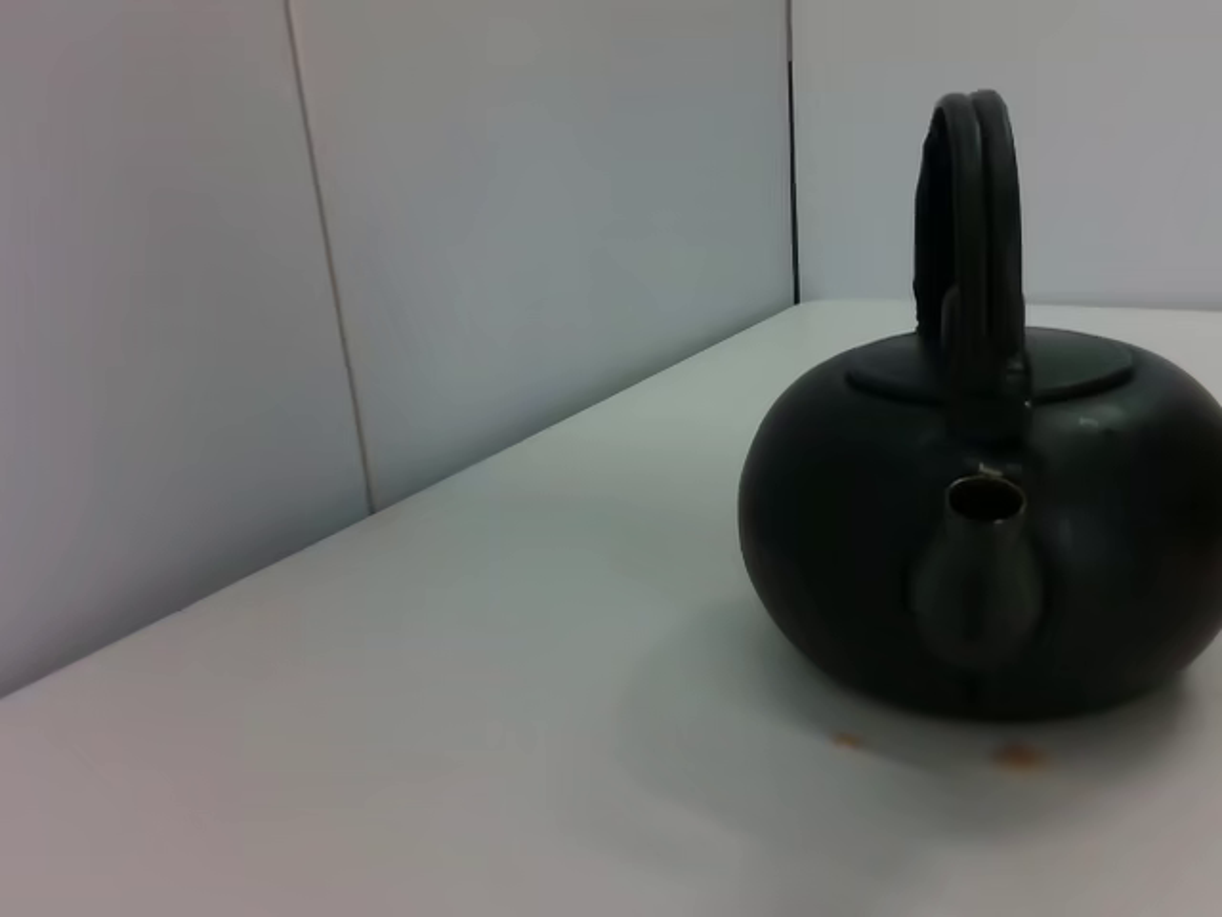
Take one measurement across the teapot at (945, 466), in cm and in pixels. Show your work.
True size ≈ 11.7 cm
Opposite edges: (760, 598), (1120, 343)
Size in the image = √((1120 - 760)² + (598 - 343)²) = 441 px
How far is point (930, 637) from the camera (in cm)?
26.7
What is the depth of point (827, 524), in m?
0.293
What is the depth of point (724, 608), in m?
0.389
